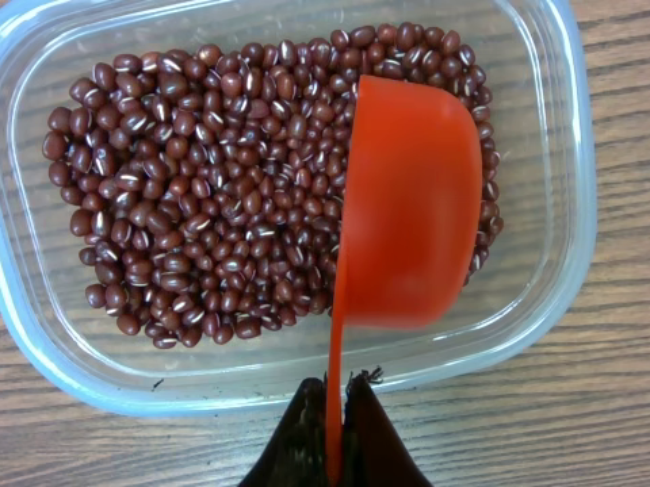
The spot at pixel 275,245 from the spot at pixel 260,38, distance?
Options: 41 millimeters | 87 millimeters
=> 87 millimeters
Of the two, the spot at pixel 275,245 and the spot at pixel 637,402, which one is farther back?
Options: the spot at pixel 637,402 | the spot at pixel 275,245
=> the spot at pixel 637,402
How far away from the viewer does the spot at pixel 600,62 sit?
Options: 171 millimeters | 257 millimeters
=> 171 millimeters
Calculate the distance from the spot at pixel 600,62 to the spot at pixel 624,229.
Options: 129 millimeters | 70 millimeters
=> 70 millimeters
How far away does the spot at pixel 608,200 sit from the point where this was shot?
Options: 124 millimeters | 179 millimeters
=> 179 millimeters
